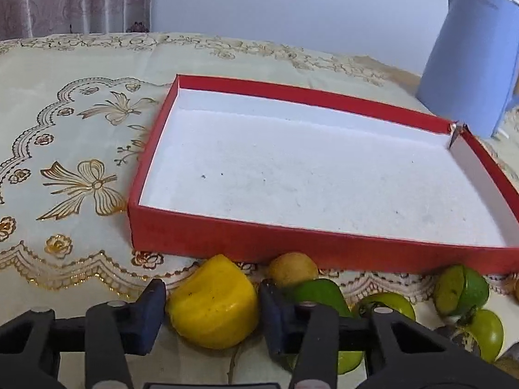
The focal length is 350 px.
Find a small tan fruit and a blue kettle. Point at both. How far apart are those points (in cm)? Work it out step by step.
Small tan fruit: pixel (292, 268), depth: about 16.2 cm
Blue kettle: pixel (472, 70), depth: about 35.7 cm
Difference across the image: about 39.6 cm
Depth difference = 35.7 - 16.2 = 19.5 cm
Distance = sqrt(difference across the image^2 + depth difference^2) = sqrt(39.6^2 + 19.5^2) = 44.1 cm
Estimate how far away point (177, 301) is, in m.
0.15
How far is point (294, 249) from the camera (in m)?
0.17
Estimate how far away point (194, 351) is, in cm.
14.7
